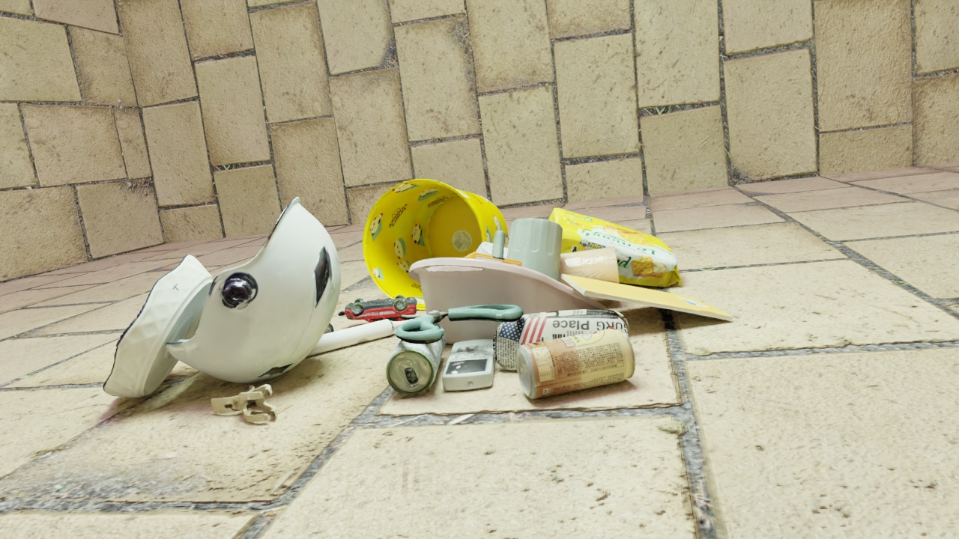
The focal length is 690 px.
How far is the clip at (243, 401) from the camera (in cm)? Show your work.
Edges: (212, 407), (272, 392)
True size across the line of sight: about 7.2 cm
Size in the image = sqrt((272 - 212)^2 + (407 - 392)^2) = 62 px
Depth = focal length * true size / size in the image = 690 * 7.2 / 62 = 80.1 cm
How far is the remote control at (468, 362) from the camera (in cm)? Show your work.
Edges: (441, 375), (493, 375)
True size across the line of sight: about 6.4 cm
Size in the image = 493 - 441 = 52 px
Depth = focal length * true size / size in the image = 690 * 6.4 / 52 = 84.9 cm
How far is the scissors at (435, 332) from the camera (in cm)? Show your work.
Edges: (397, 337), (516, 305)
True size across the line of sight: about 14.9 cm
Size in the image = sqrt((516 - 397)^2 + (337 - 305)^2) = 123 px
Depth = focal length * true size / size in the image = 690 * 14.9 / 123 = 83.6 cm
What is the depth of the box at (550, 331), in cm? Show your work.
Edges: (494, 356), (623, 315)
True size across the line of sight: about 16.2 cm
Size in the image = sqrt((623 - 494)^2 + (356 - 315)^2) = 135 px
Depth = focal length * true size / size in the image = 690 * 16.2 / 135 = 82.8 cm
